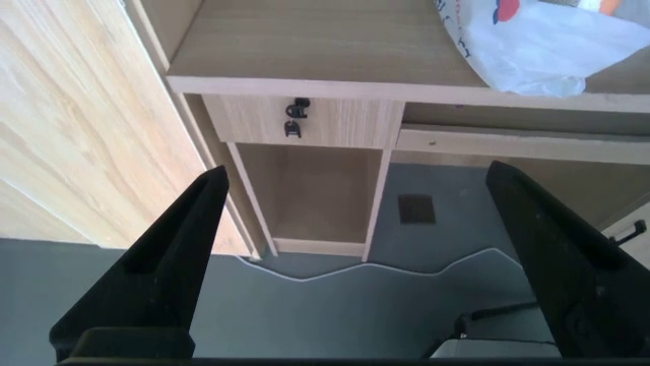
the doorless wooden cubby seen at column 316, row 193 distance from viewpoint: 1.050 meters.
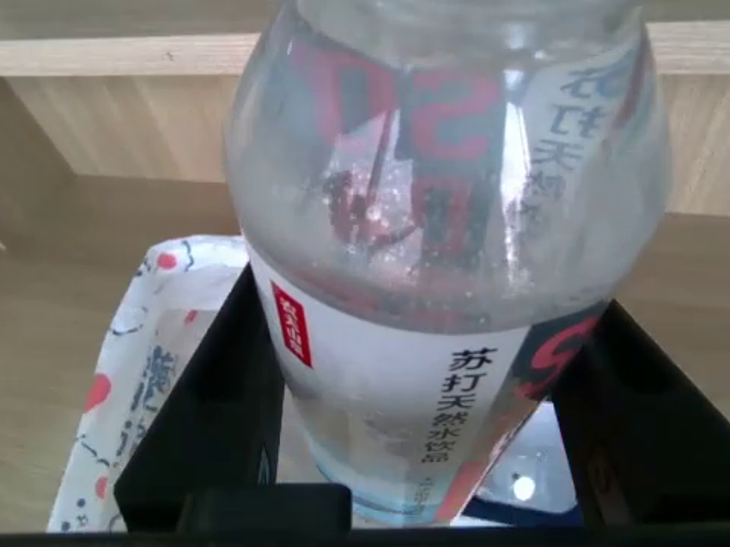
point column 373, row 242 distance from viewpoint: 0.061 meters.
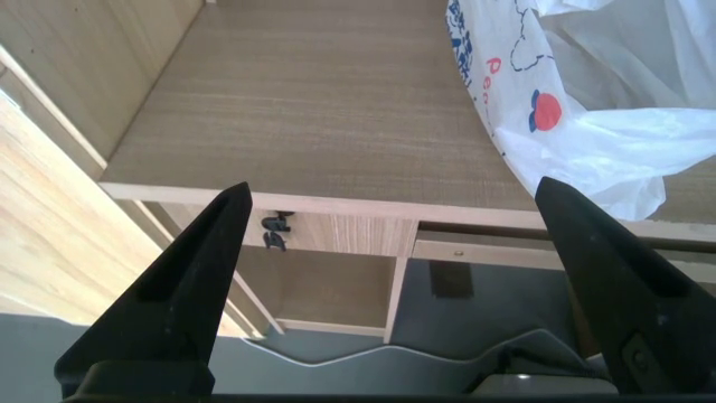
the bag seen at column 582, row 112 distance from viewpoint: 0.254 meters.
